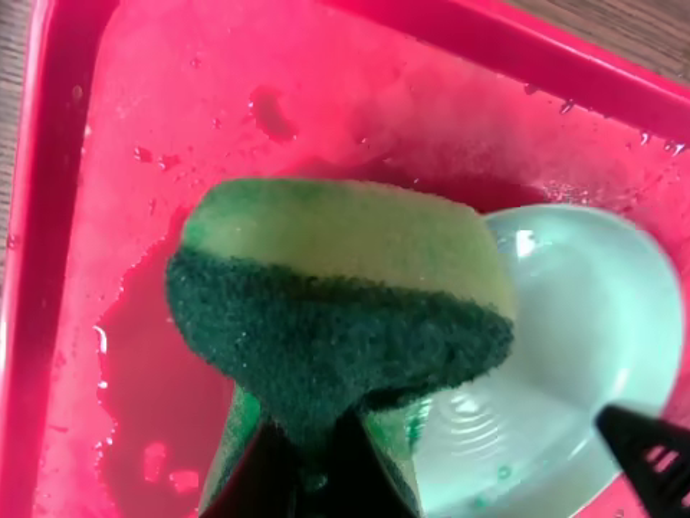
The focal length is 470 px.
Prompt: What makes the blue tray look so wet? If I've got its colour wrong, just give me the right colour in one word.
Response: Pink

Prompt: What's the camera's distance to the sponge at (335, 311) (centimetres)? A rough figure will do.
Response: The camera is 7 centimeters from the sponge at (335, 311).

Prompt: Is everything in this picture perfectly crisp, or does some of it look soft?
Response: Some of it looks soft, especially the dark gripper parts close to the camera.

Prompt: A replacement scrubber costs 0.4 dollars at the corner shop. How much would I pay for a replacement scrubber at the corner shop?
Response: You would pay 0.4 dollars for it.

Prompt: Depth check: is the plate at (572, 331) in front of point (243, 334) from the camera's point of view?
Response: Nope.

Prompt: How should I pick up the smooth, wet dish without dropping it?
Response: Grip it firmly by the rim, since its wet surface could be slippery.

